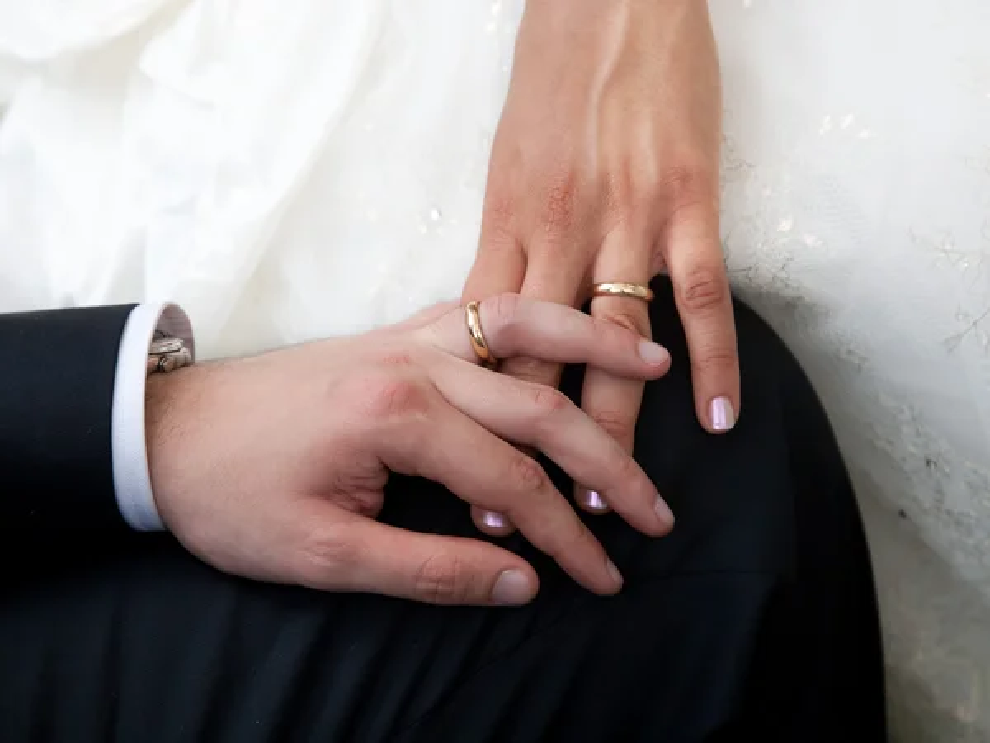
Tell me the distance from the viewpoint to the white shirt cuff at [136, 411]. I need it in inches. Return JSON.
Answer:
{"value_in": 17}
